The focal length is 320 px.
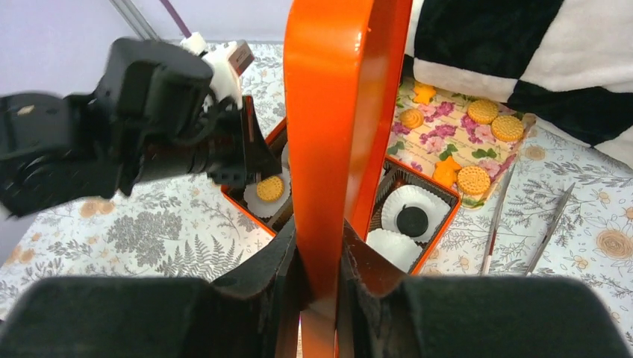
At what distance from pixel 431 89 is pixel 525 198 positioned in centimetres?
24.9

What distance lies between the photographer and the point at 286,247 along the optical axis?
101 millimetres

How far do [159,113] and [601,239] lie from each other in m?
0.55

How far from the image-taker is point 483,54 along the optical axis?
1.377ft

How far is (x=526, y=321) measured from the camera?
3.1cm

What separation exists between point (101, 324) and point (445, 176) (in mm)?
523

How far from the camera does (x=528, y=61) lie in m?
0.39

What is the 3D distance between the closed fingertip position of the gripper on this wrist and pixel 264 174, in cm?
26.9

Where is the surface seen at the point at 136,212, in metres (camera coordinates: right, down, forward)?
(-0.348, 0.057, 0.609)

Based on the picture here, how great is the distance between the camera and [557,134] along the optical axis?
1.650ft

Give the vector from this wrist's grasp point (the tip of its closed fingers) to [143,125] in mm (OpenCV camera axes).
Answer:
(-136, -63, 101)

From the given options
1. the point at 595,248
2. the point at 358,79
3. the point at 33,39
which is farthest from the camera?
the point at 33,39

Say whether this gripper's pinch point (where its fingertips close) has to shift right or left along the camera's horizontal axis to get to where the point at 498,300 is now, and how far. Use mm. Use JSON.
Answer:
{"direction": "right", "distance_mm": 19}

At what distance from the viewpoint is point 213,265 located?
526 millimetres

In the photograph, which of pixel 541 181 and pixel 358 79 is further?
pixel 541 181

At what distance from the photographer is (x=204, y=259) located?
21.03 inches

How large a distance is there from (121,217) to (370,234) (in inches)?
18.55

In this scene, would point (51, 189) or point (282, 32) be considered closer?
point (51, 189)

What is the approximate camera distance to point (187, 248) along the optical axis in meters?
0.55

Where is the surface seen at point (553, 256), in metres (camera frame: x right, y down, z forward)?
(0.315, 0.099, 0.431)

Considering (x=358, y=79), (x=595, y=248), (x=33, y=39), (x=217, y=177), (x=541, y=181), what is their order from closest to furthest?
(x=358, y=79)
(x=217, y=177)
(x=595, y=248)
(x=541, y=181)
(x=33, y=39)

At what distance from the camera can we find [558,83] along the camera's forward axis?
39.0 centimetres

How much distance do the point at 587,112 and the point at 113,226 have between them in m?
0.78

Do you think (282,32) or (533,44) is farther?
(282,32)

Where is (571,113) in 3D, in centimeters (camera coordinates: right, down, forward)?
(33.2, -9.1, 42.1)

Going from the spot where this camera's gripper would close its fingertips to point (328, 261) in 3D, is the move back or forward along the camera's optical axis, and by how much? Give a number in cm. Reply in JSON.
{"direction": "back", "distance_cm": 4.3}

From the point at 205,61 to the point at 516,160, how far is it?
1.556 feet
